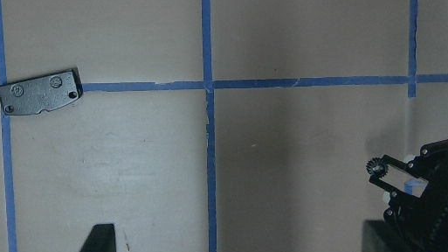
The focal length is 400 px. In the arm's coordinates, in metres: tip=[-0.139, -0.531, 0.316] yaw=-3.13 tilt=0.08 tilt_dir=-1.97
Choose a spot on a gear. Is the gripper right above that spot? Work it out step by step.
Gear: at (375, 166)
Where the gripper would land: (209, 123)
Offset right in the picture ≈ 0.183 m
Offset up in the picture ≈ -0.049 m
Picture right, in the arm's axes = (cos(yaw), sin(yaw)) = (cos(-3.13), sin(-3.13)) = (-1.000, -0.012)
Picture up, in the arm's axes = (-sin(yaw), cos(yaw)) = (0.012, -1.000)
Move = offset right × picture right + offset up × picture up = 0.183 × (-1.000, -0.012) + (-0.049) × (0.012, -1.000) = (-0.184, 0.047) m
Target = tip + move = (-0.139, -0.531) + (-0.184, 0.047) = (-0.323, -0.484) m
Length of the move = √((-0.184)² + 0.047²) = 0.190 m
Lined up (within 0.02 m)? 0.190 ≥ 0.02, so no
